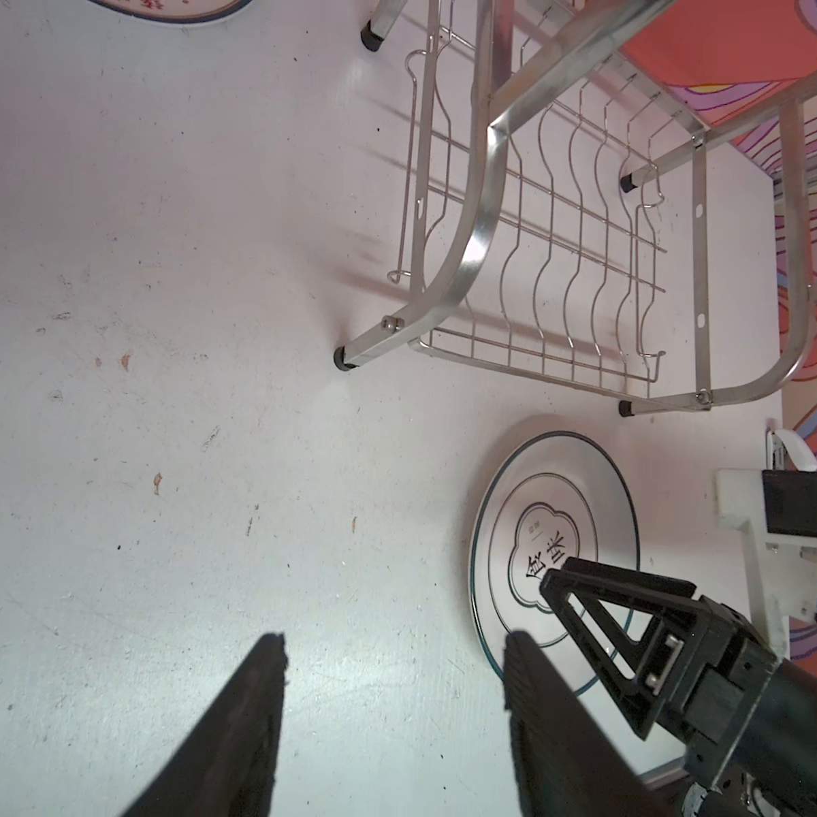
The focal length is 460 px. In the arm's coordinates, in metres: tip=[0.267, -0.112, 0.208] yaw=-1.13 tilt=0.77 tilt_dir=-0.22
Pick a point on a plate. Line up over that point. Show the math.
Plate: pixel (556, 508)
Going straight down, the gripper lands at: (214, 535)
Gap right in the image ≈ 0.286 m
Gap up in the image ≈ -0.001 m
Image right, in the arm's axes = (cos(yaw), sin(yaw)) = (cos(-1.13), sin(-1.13)) = (0.427, -0.904)
Image up, in the arm's axes = (-sin(yaw), cos(yaw)) = (0.904, 0.427)
Move = gap right × image right + gap up × image up = 0.286 × (0.427, -0.904) + (-0.001) × (0.904, 0.427) = (0.121, -0.259) m
Target = tip + move = (0.267, -0.112) + (0.121, -0.259) = (0.388, -0.371) m
Length of the move = √(0.121² + (-0.259)²) = 0.286 m
Lined up to begin with (within 0.02 m)? 0.286 ≥ 0.02, so no
